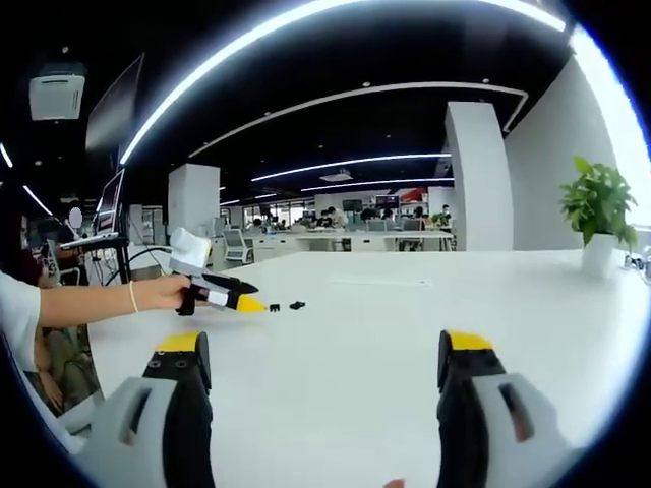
which of the spot at pixel 180,314 and the spot at pixel 394,191 does the camera see from farther away
Answer:
The spot at pixel 394,191
How far back from the lens is the spot at pixel 495,214?
Answer:
Around 80.1 in
what is distance between the spot at pixel 260,294 and the spot at pixel 180,314
Answer:
Around 8.6 in
Estimate the camera's range to the spot at pixel 397,165.
Answer:
Around 182.0 in
need distance the spot at pixel 397,165 to the spot at pixel 394,191
Answer:
Around 25.4 in
Depth reading at the spot at pixel 448,286?
Answer:
Around 18.7 in
What's the depth of the spot at pixel 260,294 in this frame?
Answer:
Around 19.7 in
Estimate the distance between the camera and the spot at pixel 448,310.
Answer:
Around 13.6 in
